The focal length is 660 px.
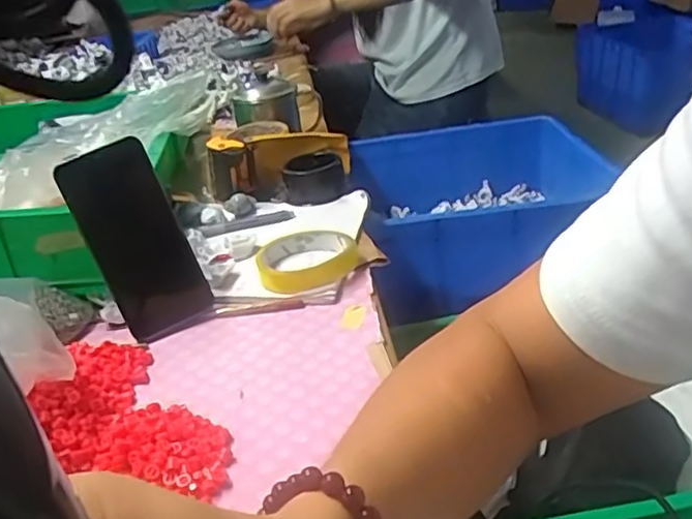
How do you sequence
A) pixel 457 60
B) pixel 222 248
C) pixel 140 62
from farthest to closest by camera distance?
pixel 457 60
pixel 140 62
pixel 222 248

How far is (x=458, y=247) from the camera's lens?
1.10 m

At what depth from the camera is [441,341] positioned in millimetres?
337

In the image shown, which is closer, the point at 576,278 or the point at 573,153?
the point at 576,278

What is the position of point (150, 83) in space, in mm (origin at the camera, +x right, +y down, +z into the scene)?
(-389, -351, 1294)

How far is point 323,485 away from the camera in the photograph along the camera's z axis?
0.22 metres

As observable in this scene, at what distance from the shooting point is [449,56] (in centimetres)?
168.0

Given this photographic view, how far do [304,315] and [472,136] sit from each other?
1.05 m

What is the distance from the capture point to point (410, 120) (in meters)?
1.55

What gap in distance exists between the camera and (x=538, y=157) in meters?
1.51

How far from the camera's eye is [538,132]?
1487 mm

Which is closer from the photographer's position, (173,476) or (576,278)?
(576,278)

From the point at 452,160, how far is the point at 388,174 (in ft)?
0.49

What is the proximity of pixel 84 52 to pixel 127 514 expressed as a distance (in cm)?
147.1

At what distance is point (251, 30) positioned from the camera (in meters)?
1.88

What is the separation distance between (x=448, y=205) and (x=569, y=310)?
1.23m

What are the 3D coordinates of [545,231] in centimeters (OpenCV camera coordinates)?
(33.8, -4.8, 114.5)

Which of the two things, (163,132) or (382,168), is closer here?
(163,132)

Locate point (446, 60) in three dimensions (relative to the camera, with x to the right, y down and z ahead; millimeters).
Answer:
(252, -502, 1681)

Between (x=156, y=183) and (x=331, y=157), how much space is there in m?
0.25

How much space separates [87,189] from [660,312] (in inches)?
18.76

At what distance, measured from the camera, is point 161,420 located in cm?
45.3

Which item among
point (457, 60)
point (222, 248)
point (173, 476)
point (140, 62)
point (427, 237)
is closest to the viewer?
point (173, 476)
